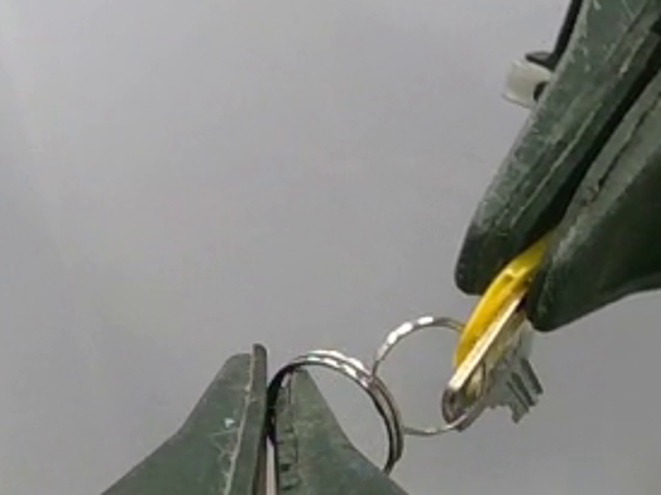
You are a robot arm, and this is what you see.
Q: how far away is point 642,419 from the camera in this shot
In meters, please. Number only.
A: 0.773
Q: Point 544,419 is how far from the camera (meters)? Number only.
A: 0.785
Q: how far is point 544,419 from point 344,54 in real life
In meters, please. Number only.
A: 0.342
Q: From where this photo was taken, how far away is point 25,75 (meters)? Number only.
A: 0.728
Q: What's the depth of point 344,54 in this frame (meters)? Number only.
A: 0.687
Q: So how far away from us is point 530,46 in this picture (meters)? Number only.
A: 0.666
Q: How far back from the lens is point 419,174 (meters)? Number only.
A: 0.711
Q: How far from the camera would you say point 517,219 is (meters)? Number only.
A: 0.137
